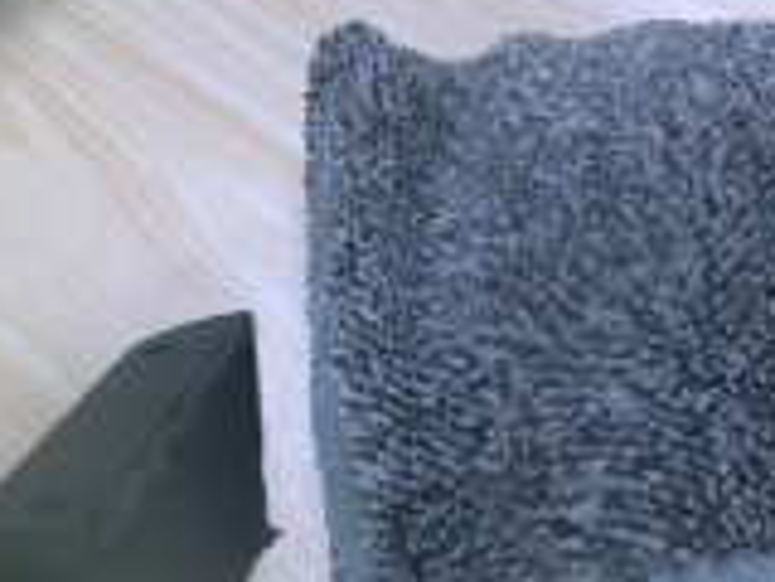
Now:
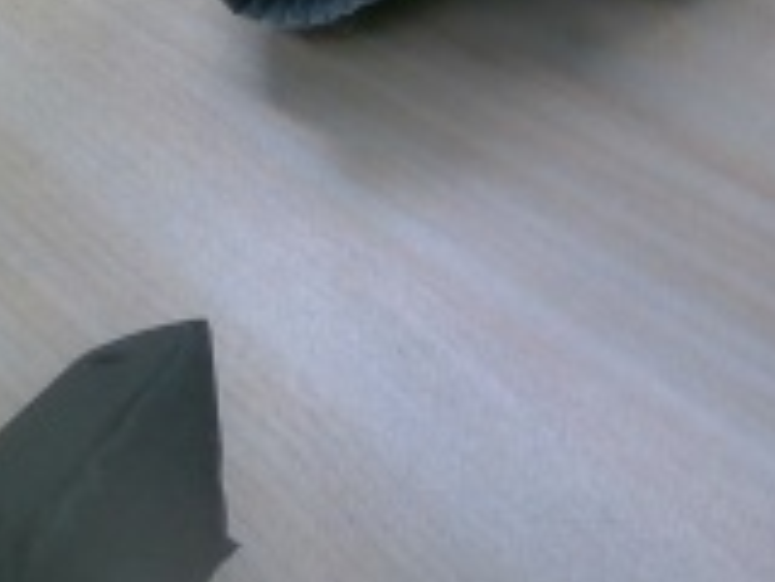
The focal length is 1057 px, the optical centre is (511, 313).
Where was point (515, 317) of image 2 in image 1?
out of view
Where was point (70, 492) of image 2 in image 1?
on the gripper
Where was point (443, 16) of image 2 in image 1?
out of view
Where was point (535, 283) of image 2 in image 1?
out of view
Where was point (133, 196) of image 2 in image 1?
out of view
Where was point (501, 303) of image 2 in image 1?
out of view
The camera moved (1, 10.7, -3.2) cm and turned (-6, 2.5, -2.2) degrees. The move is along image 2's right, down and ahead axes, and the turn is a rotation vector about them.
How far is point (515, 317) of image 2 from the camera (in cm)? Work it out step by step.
Match in image 1: out of view, so can't triangulate
Depth: about 13.8 cm
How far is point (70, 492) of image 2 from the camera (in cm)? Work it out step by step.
Match in image 1: it moves with the camera, so can't triangulate
Depth: about 6.9 cm
